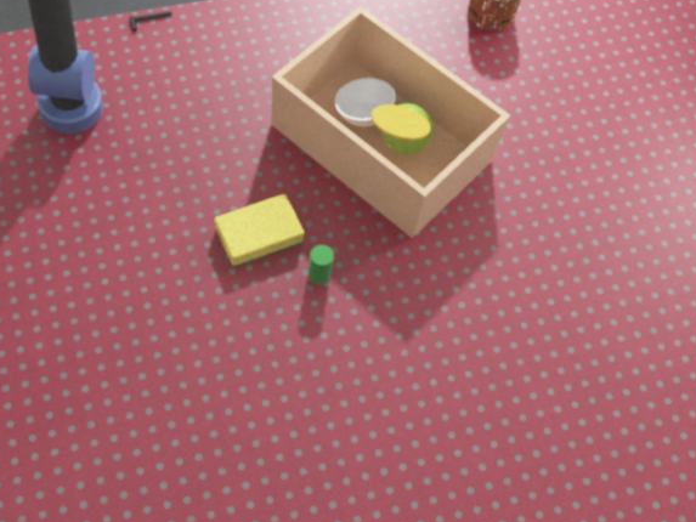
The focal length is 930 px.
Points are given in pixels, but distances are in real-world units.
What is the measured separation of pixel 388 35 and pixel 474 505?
0.72 meters

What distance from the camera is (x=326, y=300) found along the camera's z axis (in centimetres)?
137.0

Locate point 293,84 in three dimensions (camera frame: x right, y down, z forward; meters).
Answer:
(-0.085, -0.276, 1.457)

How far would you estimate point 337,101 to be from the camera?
4.921 feet

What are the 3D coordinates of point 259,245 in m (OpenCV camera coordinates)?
(-0.130, -0.022, 1.366)

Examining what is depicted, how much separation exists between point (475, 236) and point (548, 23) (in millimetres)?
464

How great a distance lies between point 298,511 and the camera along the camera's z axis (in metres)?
1.22

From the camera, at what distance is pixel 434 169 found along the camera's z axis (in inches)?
58.77

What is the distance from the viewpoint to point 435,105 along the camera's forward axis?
150.4 cm

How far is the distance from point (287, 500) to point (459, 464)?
0.24 meters

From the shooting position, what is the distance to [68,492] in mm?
1205

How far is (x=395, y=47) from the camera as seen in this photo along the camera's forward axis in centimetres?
147.8

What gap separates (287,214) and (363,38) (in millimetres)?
337

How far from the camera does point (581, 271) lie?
56.40 inches
